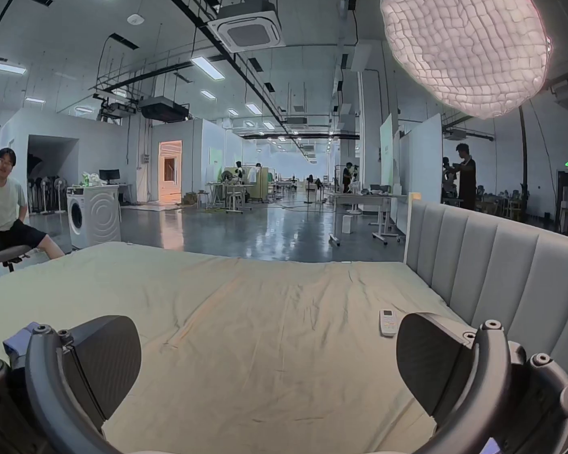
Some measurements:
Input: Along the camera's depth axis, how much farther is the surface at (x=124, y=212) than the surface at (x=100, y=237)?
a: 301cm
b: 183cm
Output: a
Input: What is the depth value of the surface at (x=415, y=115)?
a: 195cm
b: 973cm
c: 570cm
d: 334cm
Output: c
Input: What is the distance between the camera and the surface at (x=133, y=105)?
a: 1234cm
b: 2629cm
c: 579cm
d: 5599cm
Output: c
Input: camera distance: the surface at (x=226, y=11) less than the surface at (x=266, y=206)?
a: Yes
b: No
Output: a
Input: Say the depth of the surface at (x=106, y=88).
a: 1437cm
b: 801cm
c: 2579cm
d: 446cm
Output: d
